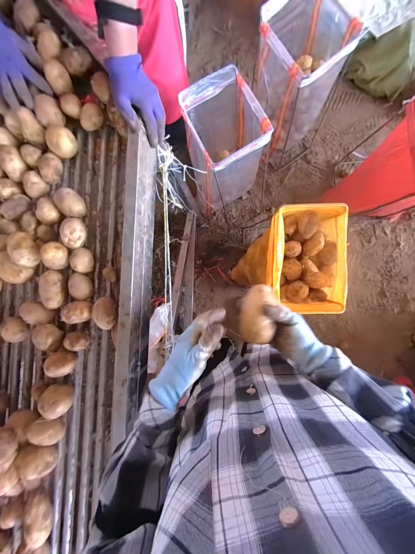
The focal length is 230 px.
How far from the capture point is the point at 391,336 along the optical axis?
1.13 m

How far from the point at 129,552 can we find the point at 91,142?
2.290ft

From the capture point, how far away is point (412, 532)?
149mm

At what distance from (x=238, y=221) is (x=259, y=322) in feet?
3.00

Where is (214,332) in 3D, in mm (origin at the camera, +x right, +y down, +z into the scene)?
(11, 84, 346)

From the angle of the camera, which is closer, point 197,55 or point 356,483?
point 356,483

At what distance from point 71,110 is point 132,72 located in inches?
6.60

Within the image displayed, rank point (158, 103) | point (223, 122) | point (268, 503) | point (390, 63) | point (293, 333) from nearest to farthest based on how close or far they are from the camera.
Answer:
point (268, 503) → point (293, 333) → point (158, 103) → point (223, 122) → point (390, 63)

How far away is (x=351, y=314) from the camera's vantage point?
1.17m

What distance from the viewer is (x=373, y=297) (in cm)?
115.4

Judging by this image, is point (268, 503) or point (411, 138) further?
point (411, 138)

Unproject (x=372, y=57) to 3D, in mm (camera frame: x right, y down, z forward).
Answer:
(704, -936, 970)

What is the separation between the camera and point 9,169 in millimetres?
503

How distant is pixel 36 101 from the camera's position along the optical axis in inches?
19.41

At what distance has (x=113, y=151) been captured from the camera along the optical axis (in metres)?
0.53

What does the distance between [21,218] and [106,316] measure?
319 millimetres

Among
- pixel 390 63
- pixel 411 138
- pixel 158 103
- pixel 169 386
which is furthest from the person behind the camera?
pixel 390 63

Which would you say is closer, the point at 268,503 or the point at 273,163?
the point at 268,503

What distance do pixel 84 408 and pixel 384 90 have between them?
1656 mm

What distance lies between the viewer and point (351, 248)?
3.794 ft

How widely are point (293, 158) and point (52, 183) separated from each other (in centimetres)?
110.7

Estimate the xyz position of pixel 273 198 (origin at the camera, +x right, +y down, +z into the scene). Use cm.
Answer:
(35.0, -41.4, 120.6)

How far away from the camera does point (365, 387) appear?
0.35 m
